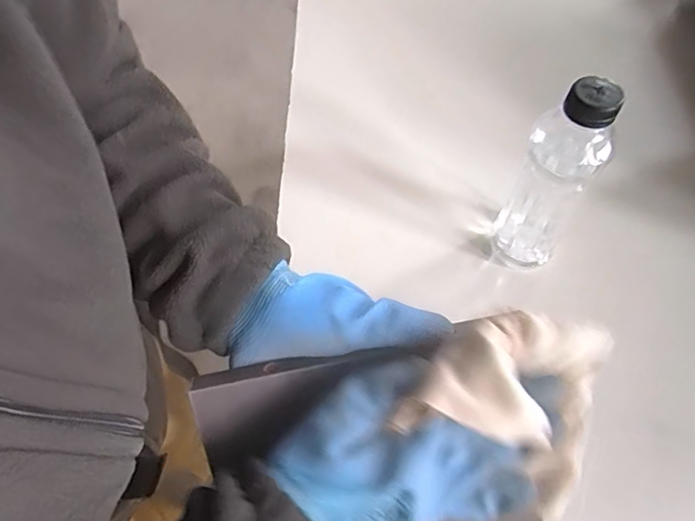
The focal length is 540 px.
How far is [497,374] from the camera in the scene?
0.889 feet

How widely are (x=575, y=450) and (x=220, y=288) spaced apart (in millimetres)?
235

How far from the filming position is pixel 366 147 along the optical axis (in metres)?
0.689

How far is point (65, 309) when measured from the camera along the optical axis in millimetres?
221

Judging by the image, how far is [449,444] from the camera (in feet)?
0.945

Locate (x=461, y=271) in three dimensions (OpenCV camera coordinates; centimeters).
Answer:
(12.6, 1.2, 59.2)

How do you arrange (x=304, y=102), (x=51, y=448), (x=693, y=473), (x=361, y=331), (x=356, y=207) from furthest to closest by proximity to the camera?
(x=304, y=102) → (x=356, y=207) → (x=693, y=473) → (x=361, y=331) → (x=51, y=448)

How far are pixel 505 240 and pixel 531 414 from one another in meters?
0.328

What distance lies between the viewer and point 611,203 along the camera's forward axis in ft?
2.056

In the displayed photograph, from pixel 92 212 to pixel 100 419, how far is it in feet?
0.311

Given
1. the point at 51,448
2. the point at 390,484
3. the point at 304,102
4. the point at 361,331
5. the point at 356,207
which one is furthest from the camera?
the point at 304,102

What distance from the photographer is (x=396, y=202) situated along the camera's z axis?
0.636 m

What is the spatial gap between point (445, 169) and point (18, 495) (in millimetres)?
571

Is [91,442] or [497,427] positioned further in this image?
[497,427]

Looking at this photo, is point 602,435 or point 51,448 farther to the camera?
point 602,435

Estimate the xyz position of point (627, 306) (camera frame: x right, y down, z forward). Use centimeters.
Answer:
(29.8, 4.9, 57.0)

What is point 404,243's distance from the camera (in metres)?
0.617

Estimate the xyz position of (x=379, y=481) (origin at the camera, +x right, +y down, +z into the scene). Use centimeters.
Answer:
(1.6, 11.0, 26.7)

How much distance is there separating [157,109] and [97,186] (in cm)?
9.4

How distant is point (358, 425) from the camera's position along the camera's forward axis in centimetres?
27.9

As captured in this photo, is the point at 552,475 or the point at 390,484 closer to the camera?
the point at 390,484

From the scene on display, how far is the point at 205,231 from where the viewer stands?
29.6cm

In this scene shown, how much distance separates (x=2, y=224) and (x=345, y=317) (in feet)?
0.546
